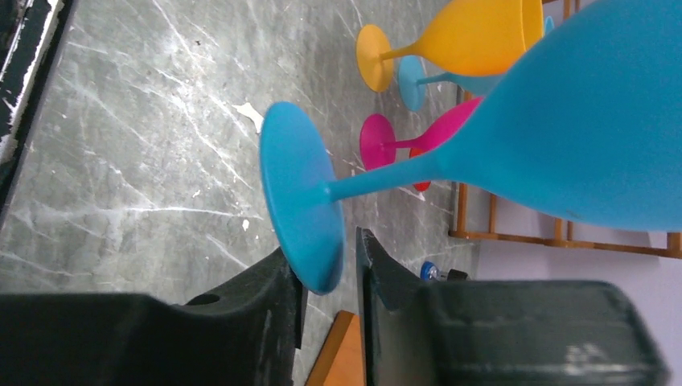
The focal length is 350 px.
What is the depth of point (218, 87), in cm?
24.8
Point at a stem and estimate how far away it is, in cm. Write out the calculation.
Pixel: (415, 170)
Opposite edges: (328, 188), (437, 165)
Size in the image = √((437 - 328)² + (188 - 165)²) = 111 px
Real size ≈ 4.0 cm
Distance = focal length · real size / size in the image = 350 · 4.0 / 111 = 12.6 cm
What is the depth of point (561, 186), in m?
0.102
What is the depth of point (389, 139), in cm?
42.5
